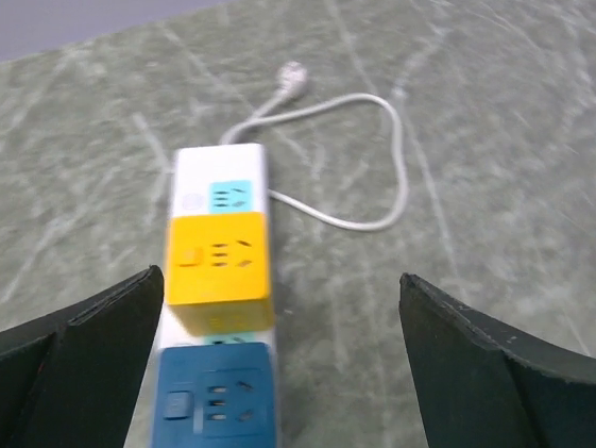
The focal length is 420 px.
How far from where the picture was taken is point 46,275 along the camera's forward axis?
13.50 inches

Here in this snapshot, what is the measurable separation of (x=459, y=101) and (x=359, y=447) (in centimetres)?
36.5

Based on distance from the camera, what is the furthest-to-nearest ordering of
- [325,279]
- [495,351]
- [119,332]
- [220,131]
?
[220,131]
[325,279]
[119,332]
[495,351]

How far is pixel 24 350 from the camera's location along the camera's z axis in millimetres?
77

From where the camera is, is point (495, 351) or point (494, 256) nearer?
point (495, 351)

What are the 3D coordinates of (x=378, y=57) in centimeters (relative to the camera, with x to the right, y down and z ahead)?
(9.7, -20.0, 50.3)

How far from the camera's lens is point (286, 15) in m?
0.557

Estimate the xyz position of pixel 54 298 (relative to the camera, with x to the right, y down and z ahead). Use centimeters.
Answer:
(-19.6, 6.0, 33.1)

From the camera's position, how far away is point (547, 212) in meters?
0.374

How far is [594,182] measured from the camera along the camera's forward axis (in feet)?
1.291

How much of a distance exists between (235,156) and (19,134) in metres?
0.252

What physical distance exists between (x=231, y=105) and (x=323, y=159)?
4.95 inches

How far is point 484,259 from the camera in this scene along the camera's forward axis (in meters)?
0.348

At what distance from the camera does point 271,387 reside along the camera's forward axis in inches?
8.13

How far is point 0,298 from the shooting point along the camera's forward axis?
33.2cm

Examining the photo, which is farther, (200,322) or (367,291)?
(367,291)

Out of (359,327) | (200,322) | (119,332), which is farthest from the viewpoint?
(359,327)

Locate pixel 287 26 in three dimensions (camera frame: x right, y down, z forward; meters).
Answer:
(-0.014, -0.257, 0.542)

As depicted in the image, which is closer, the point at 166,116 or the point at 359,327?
the point at 359,327

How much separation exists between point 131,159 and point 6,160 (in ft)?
0.418

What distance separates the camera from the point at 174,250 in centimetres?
24.8

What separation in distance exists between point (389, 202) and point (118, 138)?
283 mm

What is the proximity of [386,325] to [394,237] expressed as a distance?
8.0 centimetres
